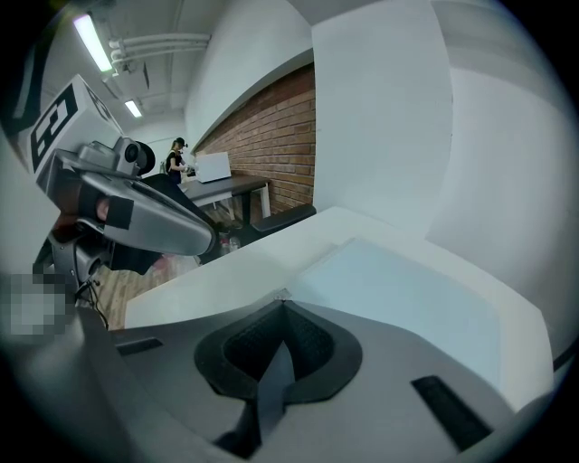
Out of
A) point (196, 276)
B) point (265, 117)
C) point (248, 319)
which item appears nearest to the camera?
point (248, 319)

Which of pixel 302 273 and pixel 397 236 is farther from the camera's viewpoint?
pixel 397 236

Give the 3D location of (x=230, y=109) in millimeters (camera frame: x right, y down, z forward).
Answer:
(-523, -1118, 945)

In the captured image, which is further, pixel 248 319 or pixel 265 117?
pixel 265 117

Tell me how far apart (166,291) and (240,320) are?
21.6 cm

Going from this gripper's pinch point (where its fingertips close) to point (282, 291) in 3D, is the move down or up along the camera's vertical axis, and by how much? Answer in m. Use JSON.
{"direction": "down", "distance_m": 0.036}

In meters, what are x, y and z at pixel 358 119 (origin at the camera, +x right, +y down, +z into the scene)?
(0.203, -0.321, 0.299)

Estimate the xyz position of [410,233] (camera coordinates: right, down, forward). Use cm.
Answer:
(34.1, 0.4, 30.5)

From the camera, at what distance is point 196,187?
1.000 metres

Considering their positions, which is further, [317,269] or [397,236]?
[397,236]

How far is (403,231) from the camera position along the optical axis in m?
0.315

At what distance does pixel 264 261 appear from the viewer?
0.249 m

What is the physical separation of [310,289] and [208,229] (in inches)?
6.45

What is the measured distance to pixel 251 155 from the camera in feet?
3.685

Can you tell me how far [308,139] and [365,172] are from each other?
46.5 cm

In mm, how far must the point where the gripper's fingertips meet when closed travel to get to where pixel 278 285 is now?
103

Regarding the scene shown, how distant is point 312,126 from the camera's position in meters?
0.603

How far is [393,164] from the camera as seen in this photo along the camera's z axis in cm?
28.2

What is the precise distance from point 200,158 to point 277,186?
759mm

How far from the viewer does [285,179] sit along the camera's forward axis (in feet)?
3.024

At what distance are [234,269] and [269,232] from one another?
0.709ft

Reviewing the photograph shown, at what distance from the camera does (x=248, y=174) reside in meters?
1.279

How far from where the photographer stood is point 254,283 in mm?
208

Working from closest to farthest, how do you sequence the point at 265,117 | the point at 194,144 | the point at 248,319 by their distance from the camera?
the point at 248,319 < the point at 265,117 < the point at 194,144

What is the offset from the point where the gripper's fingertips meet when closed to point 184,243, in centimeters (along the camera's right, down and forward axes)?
(-6.4, -4.5, -2.6)

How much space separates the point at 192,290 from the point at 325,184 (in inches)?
19.68

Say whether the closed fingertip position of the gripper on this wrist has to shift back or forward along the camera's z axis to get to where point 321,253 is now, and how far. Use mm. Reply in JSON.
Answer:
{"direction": "forward", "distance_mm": 160}
